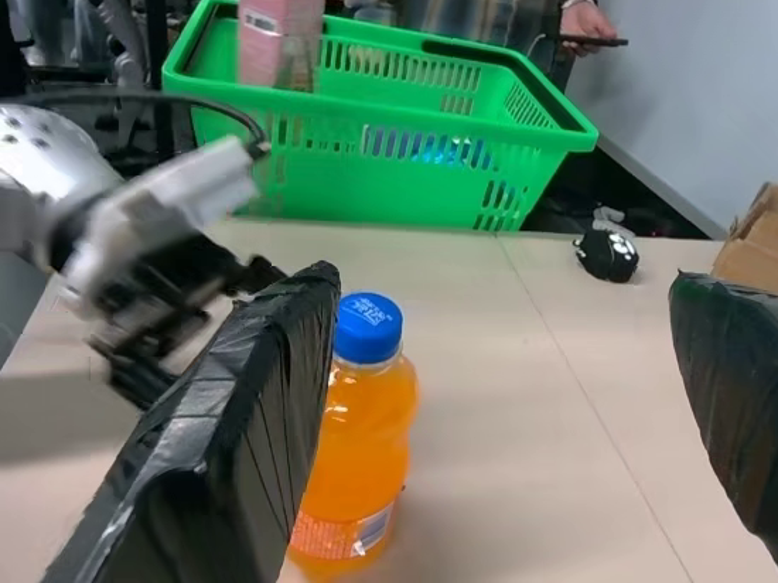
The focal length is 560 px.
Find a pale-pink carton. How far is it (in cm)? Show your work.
Location: (279, 31)
Endpoints: (238, 27), (320, 35)
Size in the image = sqrt((320 - 238)^2 + (35 - 27)^2) = 82 px
Physical size ≈ 7.5 cm
Distance = focal length * physical size / size in the image = 560 * 7.5 / 82 = 51.2 cm
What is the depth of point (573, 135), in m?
0.556
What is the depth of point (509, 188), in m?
0.588
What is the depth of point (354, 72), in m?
0.741
